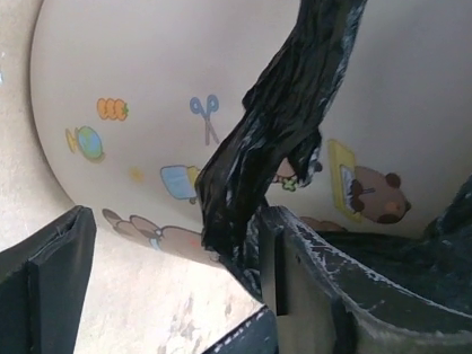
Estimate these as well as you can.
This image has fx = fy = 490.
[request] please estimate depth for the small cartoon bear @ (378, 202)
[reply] 15.1 cm
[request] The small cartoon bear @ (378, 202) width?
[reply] 1.8 cm
